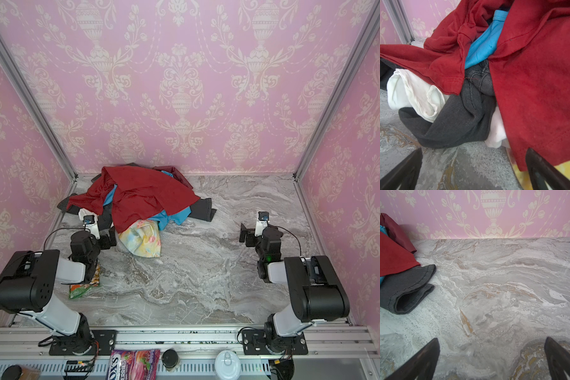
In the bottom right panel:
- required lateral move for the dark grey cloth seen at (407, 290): left
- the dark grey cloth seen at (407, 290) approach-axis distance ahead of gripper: 12 cm
